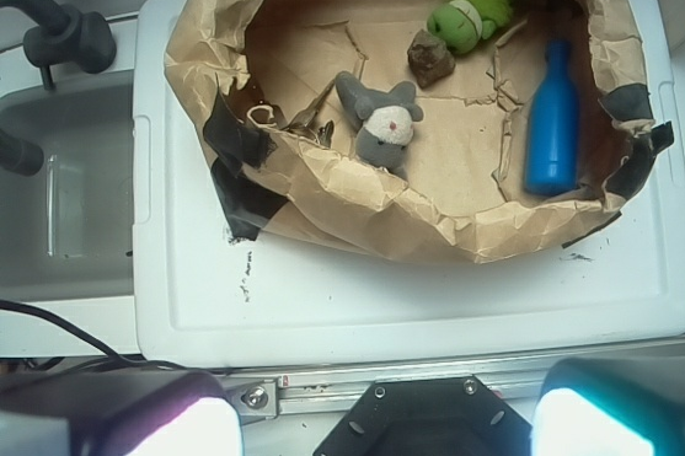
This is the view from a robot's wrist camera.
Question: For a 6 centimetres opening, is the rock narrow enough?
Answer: Yes

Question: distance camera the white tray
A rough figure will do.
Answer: About 29 centimetres

